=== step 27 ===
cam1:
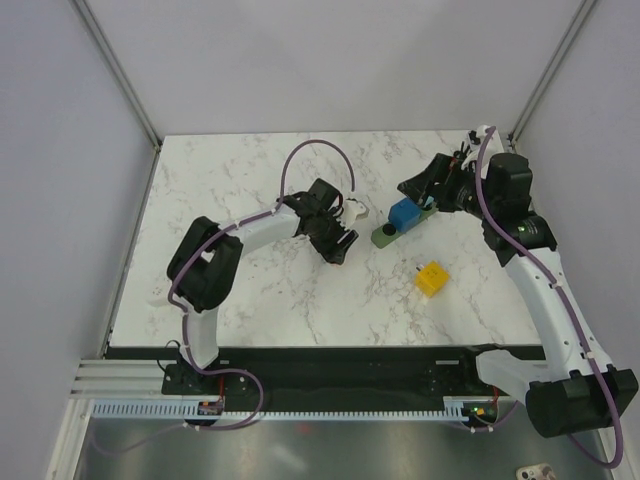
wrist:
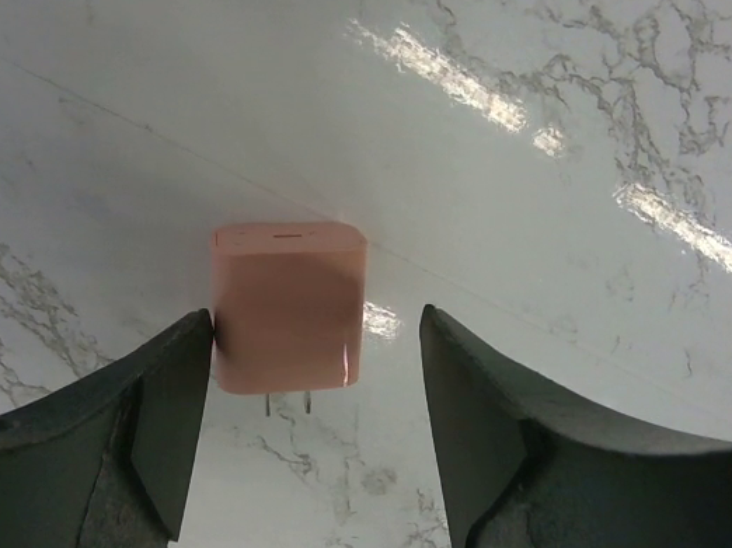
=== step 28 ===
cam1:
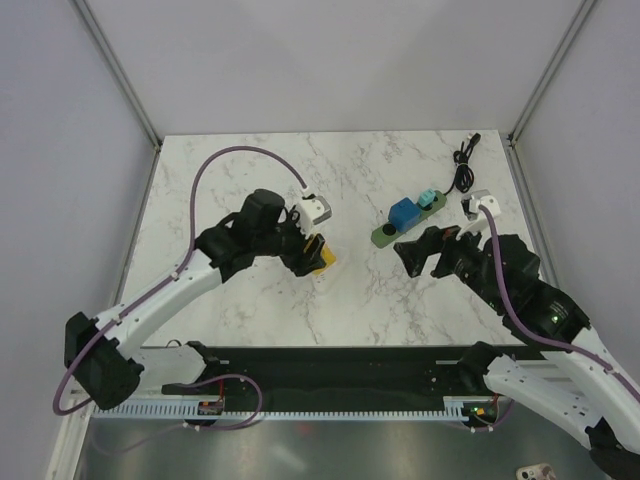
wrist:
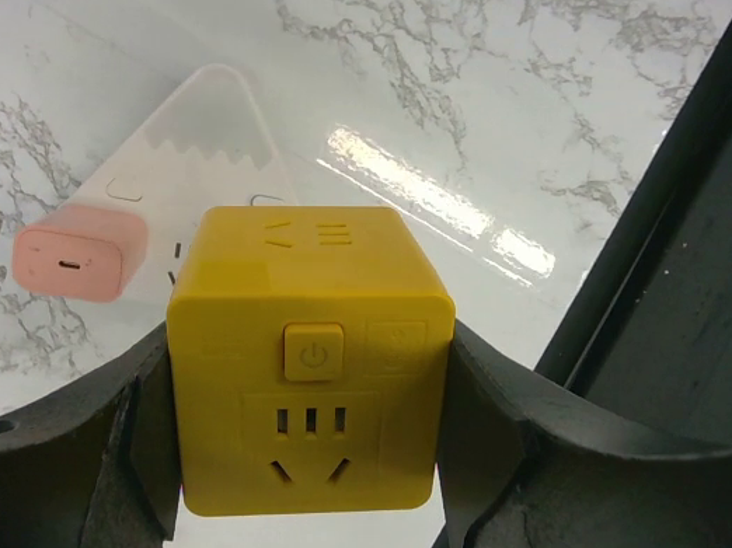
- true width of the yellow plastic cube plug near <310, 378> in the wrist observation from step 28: 0.06 meters
